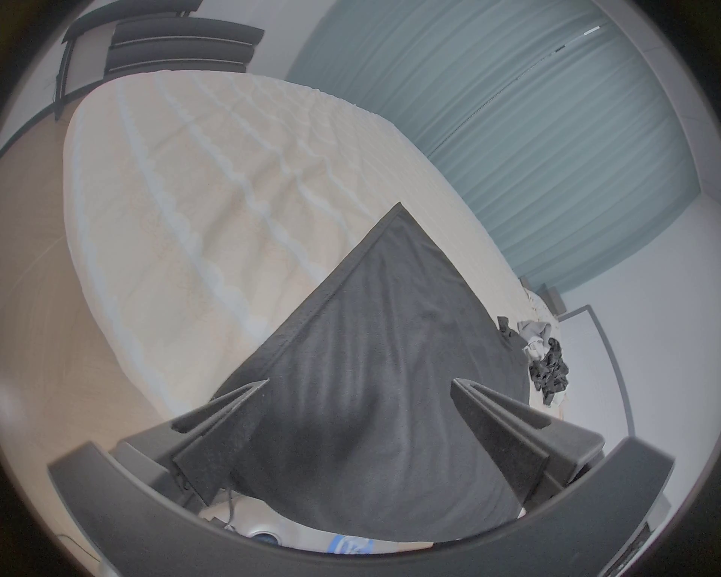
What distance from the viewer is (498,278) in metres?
0.706

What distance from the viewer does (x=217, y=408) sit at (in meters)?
0.062

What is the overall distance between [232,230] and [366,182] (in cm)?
26.8

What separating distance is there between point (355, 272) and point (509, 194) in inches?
65.24

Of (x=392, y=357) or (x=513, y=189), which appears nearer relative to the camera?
(x=392, y=357)

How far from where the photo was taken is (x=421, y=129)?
1.185m

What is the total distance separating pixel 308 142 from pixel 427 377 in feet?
1.282

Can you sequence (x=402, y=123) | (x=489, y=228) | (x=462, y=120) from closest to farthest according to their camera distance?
1. (x=462, y=120)
2. (x=402, y=123)
3. (x=489, y=228)

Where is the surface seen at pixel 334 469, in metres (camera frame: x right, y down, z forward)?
(-0.017, 0.126, 0.107)

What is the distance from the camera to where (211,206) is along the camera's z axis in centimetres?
13.7

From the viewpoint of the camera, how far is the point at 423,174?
0.683 meters

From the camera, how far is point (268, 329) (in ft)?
0.432

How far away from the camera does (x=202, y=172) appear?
0.464ft

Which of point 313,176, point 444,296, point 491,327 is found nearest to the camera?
point 313,176

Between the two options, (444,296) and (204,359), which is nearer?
(204,359)

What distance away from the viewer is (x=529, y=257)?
134.3 centimetres

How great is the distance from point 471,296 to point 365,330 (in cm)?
30.8

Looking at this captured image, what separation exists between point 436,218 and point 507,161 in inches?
50.01

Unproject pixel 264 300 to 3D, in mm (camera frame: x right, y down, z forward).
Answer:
(-71, 9, 138)

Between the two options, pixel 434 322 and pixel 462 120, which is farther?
pixel 462 120

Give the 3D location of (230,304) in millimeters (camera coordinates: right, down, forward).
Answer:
(-89, 11, 121)

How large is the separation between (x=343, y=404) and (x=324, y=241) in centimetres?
15.6

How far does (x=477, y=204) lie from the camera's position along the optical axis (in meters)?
1.327
